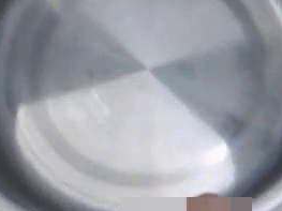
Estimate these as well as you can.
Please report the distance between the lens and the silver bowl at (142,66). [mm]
about 263mm

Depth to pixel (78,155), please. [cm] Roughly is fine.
about 25cm

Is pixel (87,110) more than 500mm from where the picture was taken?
no

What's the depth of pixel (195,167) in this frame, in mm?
about 247mm

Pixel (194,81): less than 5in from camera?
no

